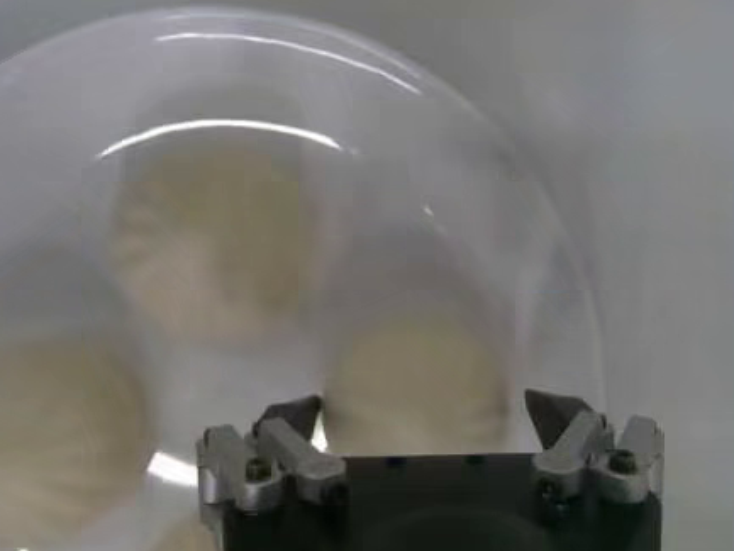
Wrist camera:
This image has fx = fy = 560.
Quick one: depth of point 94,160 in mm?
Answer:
Roughly 248 millimeters
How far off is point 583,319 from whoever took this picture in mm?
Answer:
Roughly 253 millimeters
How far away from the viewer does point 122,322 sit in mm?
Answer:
Roughly 250 millimeters
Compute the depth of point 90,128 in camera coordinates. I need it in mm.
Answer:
Roughly 247 millimeters
